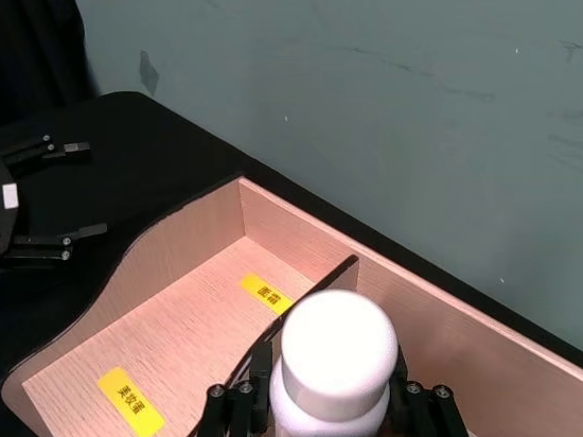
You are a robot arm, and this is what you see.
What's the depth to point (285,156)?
Estimated at 53.7 cm.
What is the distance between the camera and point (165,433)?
I'd say 21.7 cm.
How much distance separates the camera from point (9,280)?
41.7 cm.
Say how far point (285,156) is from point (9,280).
Best guess: 32.8 cm.
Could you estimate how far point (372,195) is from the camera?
45.3 cm or so.
